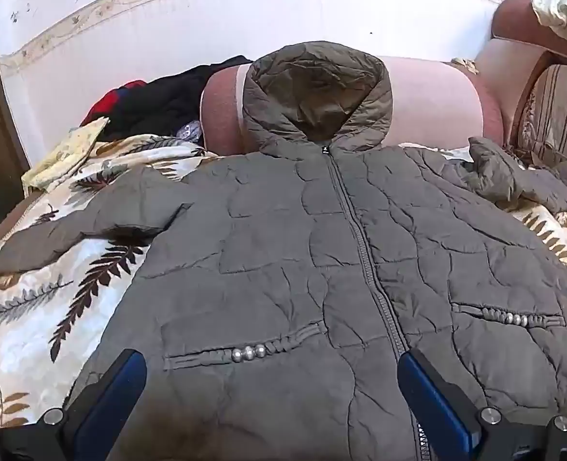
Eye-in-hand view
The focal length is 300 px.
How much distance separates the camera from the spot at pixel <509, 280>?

251 millimeters

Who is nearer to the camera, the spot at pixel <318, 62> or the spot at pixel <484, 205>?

the spot at pixel <484, 205>

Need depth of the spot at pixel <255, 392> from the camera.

187 millimeters

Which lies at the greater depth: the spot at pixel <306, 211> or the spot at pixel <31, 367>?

the spot at pixel <306, 211>

